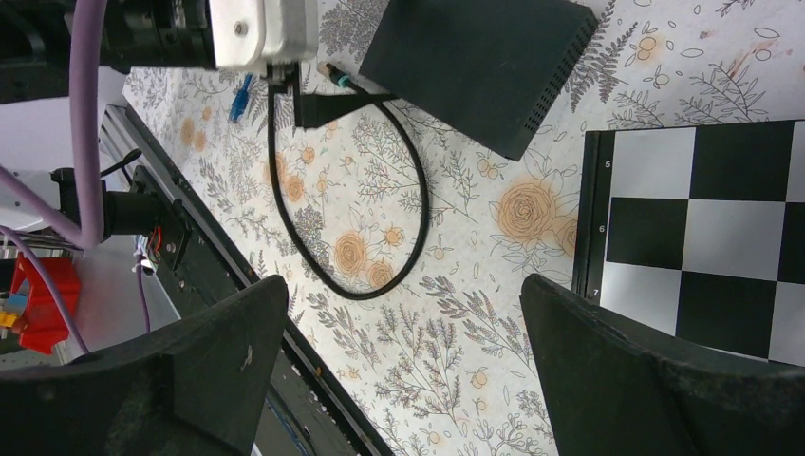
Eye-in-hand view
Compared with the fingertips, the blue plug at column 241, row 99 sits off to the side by 19.4 cm left.
